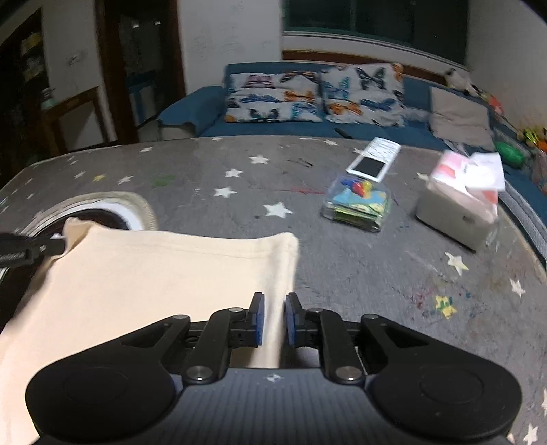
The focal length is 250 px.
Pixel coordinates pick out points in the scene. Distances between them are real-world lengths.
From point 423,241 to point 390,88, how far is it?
171.2cm

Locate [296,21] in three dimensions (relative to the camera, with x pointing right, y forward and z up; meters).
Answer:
(0.230, 1.802, 2.099)

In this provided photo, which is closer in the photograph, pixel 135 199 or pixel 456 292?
pixel 456 292

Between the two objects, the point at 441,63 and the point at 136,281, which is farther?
the point at 441,63

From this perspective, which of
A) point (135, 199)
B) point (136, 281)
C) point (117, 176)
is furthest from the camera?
point (117, 176)

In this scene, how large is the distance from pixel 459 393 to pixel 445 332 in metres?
0.150

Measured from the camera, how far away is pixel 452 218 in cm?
21.4

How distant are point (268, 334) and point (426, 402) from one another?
0.109 m

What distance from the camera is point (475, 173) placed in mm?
209

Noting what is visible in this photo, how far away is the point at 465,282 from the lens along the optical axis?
7.27 inches

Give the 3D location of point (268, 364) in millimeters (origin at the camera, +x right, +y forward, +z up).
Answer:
(-2, 127, -70)

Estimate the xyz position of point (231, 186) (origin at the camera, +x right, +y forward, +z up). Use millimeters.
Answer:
(-51, 304, 62)

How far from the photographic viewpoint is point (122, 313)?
0.555 ft

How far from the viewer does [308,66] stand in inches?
58.75

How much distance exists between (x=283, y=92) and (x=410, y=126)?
0.937m

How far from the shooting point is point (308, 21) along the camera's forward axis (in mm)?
1796

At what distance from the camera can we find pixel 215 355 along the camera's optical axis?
2.54 inches

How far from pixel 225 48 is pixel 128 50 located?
2.182 metres

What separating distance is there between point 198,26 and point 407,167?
198.7cm

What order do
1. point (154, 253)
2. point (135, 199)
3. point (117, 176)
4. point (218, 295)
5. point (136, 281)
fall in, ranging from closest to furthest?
point (218, 295) < point (136, 281) < point (154, 253) < point (135, 199) < point (117, 176)

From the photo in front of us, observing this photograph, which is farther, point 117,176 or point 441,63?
point 441,63

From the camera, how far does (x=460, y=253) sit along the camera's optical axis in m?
0.212

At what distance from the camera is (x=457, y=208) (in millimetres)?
205
